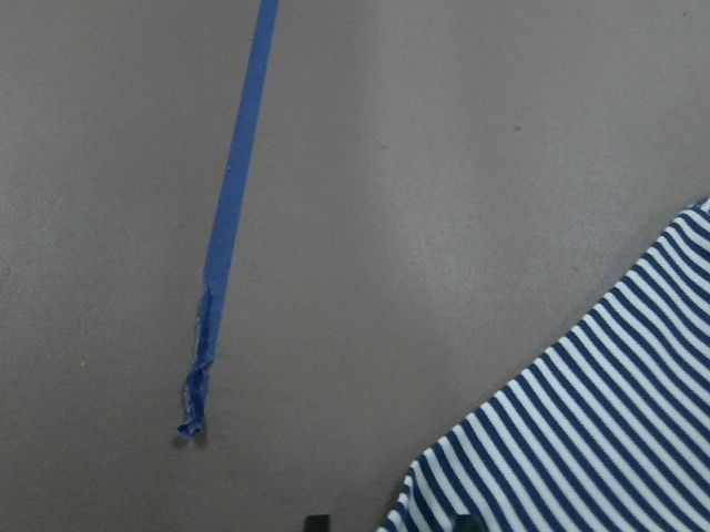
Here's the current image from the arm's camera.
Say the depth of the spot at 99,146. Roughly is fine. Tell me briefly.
The depth is 23 cm.
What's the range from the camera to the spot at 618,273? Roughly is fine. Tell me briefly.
20 cm.
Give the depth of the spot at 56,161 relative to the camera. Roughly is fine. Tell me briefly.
Depth: 23 cm.
